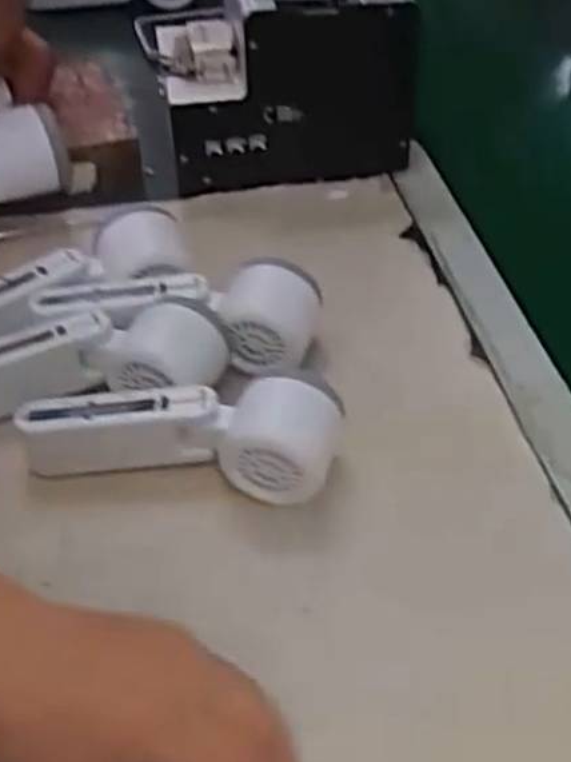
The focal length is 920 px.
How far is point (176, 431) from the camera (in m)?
0.475
